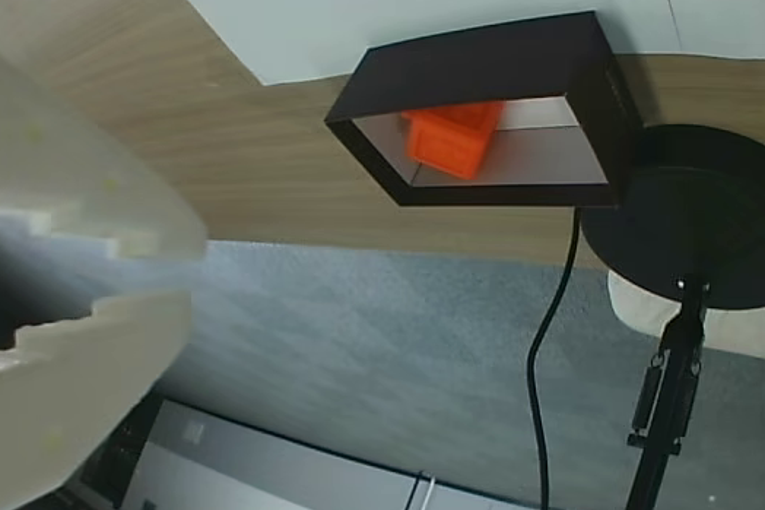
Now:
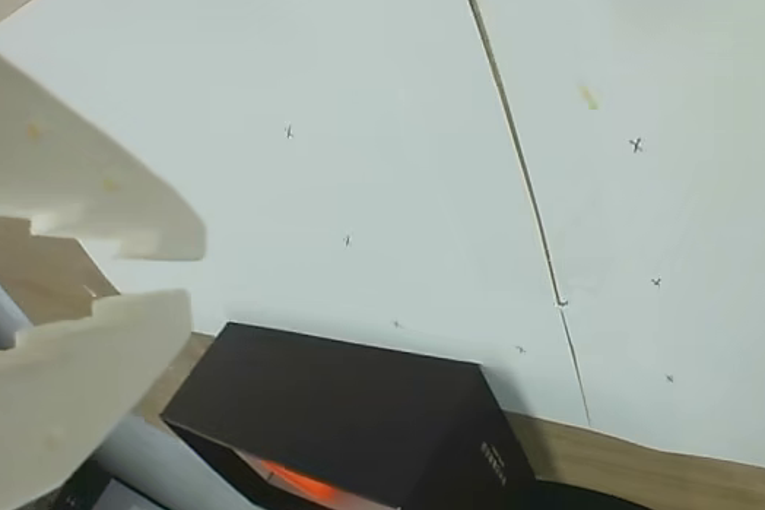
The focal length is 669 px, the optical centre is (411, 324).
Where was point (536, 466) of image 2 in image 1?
[643, 112]
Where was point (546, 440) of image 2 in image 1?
[649, 76]
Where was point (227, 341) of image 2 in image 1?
[369, 62]
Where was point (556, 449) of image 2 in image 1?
[658, 83]
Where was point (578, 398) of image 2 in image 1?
[671, 23]
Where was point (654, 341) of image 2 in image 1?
out of view
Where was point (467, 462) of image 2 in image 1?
[599, 82]
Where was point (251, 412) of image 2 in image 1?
[414, 86]
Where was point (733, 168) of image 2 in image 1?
out of view
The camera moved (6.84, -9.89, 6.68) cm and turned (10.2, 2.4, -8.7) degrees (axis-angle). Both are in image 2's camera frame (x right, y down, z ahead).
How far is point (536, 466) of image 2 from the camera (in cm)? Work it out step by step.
In image 1: (643, 112)
Lens distortion: too large to triangulate
Estimated depth ≈ 28.7 cm
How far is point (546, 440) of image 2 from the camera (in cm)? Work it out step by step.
In image 1: (649, 76)
Lens distortion: too large to triangulate
Estimated depth ≈ 26.3 cm
